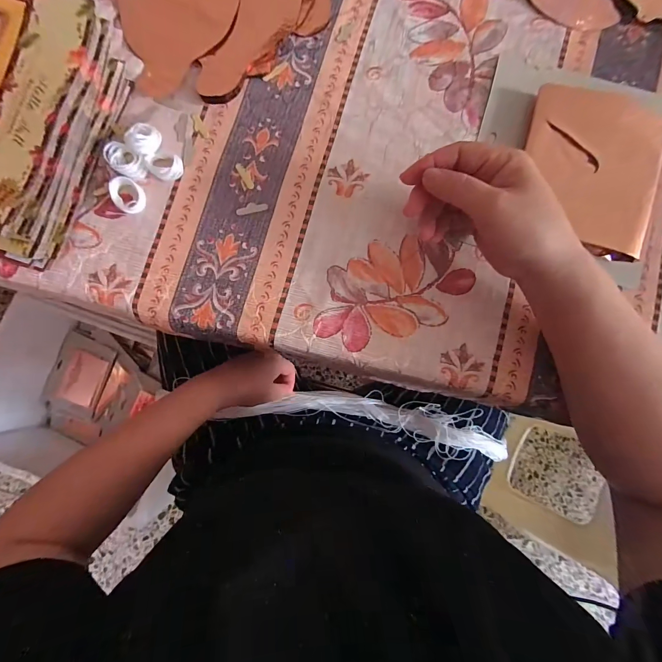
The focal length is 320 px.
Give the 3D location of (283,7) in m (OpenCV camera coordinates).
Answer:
(-0.047, -0.317, 0.306)

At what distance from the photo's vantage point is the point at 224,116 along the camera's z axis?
29.7 centimetres

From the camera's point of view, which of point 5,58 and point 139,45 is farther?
point 139,45

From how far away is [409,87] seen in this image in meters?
0.301

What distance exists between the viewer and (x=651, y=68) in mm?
301

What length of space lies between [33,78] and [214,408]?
1.071 feet

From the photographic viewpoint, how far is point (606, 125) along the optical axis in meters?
0.283

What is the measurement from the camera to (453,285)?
0.284 meters

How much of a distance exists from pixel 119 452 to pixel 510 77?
50.7 centimetres

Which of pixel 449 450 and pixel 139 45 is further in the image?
pixel 449 450

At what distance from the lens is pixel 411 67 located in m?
0.304

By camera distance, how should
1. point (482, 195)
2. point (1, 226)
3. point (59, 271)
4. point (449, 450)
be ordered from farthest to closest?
point (449, 450), point (59, 271), point (1, 226), point (482, 195)

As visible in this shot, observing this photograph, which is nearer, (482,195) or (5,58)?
(482,195)

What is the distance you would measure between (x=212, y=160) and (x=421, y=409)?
387 millimetres

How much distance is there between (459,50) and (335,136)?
0.149 m

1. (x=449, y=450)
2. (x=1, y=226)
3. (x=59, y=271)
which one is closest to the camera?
(x=1, y=226)

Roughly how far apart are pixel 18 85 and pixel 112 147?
0.241 feet

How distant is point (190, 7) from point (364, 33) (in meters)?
0.169

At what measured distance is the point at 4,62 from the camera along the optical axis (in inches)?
9.98

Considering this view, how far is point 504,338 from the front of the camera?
0.915 feet

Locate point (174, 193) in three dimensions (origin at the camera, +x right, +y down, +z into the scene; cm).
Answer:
(-14.2, -12.6, 28.9)

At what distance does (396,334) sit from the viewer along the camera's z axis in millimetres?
279

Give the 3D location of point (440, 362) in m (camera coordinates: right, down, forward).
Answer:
(0.093, 0.026, 0.277)
